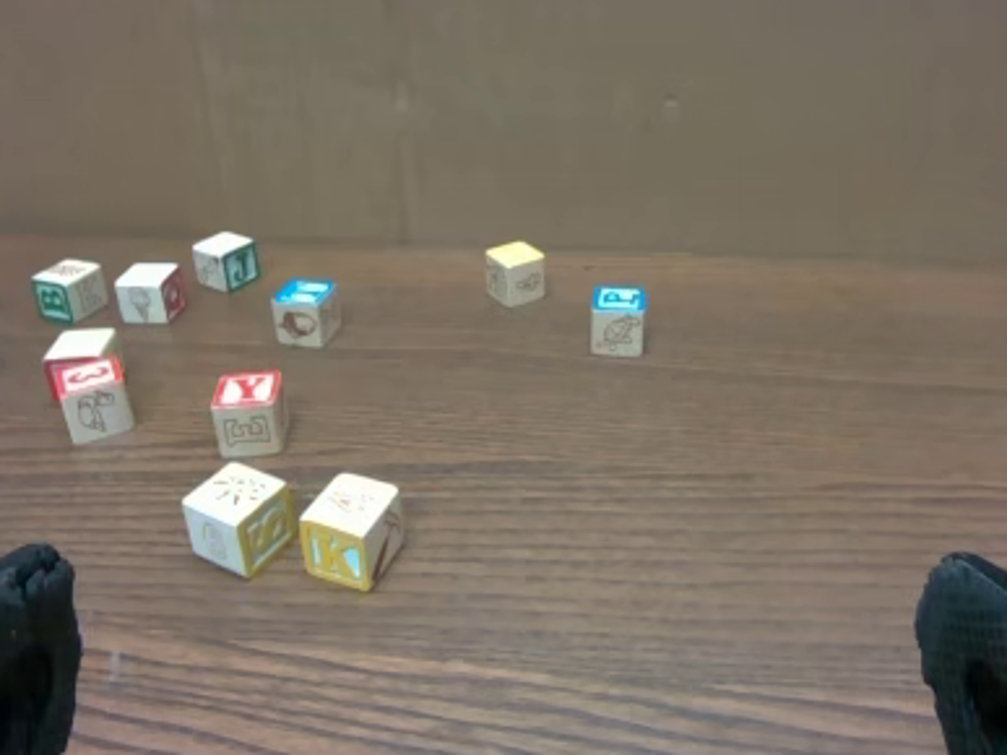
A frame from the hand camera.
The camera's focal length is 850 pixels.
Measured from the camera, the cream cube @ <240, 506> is 33.5 cm away.
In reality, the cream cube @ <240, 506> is 4.7 cm wide.
